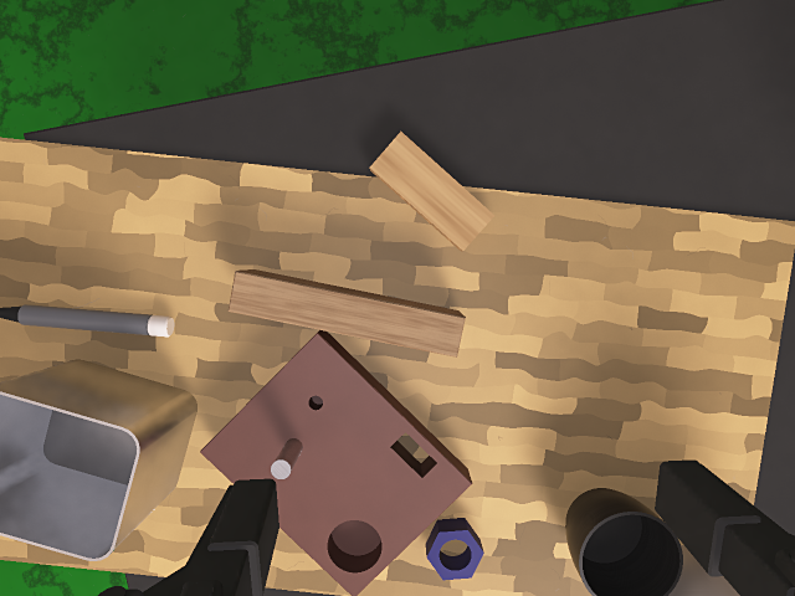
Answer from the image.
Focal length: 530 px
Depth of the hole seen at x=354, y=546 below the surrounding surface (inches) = 0.8
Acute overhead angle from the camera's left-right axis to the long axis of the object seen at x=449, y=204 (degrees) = 41
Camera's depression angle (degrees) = 86
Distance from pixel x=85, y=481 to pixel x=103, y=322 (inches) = 4.2
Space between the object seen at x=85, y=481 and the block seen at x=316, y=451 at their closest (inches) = 0.6
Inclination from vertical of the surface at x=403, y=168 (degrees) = 90
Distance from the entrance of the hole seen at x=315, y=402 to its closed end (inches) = 0.5
